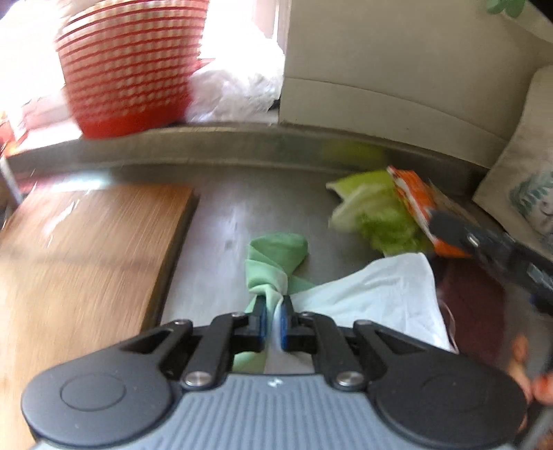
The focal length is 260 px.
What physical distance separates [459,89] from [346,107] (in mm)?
164

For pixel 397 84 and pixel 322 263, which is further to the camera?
pixel 397 84

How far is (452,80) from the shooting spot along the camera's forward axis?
221mm

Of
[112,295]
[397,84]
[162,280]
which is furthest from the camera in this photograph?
[397,84]

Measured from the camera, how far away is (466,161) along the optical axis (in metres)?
0.299

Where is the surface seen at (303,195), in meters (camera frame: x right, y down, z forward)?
(0.029, -0.049, 0.268)

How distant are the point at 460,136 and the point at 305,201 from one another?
259 millimetres

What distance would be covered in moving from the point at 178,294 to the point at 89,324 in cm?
7.1

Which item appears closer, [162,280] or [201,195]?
[162,280]

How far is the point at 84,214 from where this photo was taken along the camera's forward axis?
210 mm

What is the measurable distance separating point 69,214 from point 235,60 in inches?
10.29

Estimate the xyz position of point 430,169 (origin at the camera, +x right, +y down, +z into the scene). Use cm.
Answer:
(21.9, -10.3, 30.8)

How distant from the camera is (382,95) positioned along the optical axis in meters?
0.257

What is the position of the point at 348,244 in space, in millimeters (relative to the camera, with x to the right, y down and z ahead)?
(64, 2, 224)

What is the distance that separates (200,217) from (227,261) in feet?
0.193

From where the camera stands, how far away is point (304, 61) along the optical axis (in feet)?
0.777

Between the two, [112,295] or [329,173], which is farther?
[329,173]

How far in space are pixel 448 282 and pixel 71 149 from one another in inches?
20.07

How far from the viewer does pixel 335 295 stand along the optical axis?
0.501ft

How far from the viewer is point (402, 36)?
0.195 m

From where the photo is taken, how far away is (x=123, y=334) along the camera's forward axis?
0.135m

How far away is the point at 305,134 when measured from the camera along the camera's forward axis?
29.1 centimetres

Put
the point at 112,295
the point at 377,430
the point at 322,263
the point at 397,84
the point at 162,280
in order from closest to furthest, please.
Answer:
the point at 377,430
the point at 112,295
the point at 162,280
the point at 322,263
the point at 397,84
